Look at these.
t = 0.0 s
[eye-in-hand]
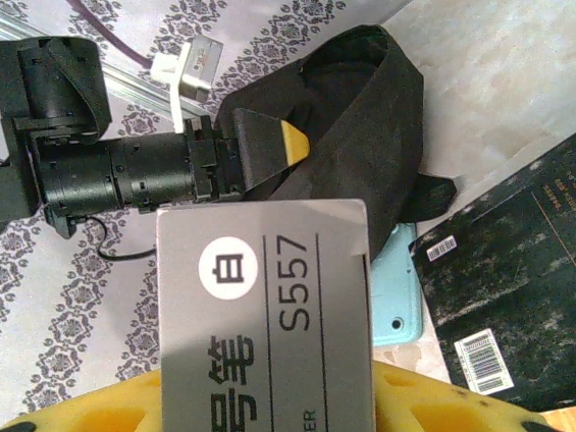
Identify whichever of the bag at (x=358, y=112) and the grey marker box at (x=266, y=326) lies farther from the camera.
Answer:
The bag.
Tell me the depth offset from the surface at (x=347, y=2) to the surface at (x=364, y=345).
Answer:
-50.2 cm.
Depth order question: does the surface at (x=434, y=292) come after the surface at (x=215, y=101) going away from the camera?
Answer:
No.
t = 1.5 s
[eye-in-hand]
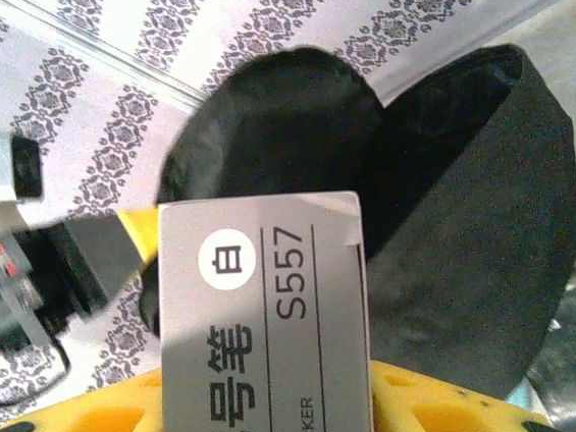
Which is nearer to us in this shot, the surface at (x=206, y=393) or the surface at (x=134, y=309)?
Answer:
The surface at (x=206, y=393).
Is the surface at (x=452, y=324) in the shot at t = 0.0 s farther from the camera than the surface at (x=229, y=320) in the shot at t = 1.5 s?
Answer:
Yes.
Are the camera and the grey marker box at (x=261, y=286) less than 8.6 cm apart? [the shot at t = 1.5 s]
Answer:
Yes.
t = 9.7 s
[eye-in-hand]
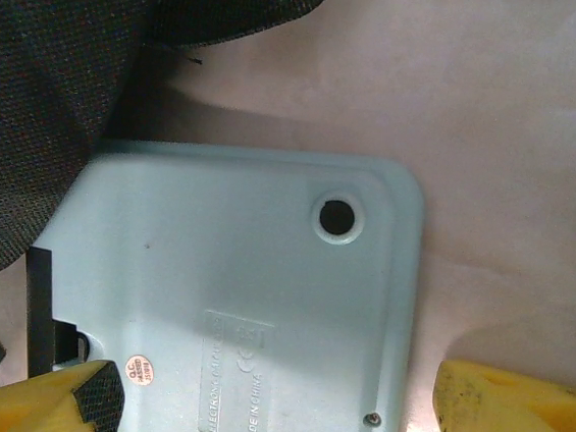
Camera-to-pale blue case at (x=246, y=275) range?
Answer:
9.7 cm.
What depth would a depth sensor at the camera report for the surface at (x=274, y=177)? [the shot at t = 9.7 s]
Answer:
9.2 cm.
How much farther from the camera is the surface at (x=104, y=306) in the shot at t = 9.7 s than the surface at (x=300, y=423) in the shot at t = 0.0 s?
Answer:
4.6 cm.
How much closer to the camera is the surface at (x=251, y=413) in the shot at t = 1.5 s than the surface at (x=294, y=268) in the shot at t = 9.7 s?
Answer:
3.2 cm.
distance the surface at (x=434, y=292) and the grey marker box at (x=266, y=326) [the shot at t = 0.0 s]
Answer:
27.8 cm.
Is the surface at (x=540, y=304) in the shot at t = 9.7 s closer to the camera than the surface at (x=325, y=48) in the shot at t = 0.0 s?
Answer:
Yes.
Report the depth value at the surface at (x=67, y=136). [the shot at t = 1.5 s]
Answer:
70.3 cm.
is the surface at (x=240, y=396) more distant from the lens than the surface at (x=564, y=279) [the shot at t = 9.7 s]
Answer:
Yes.
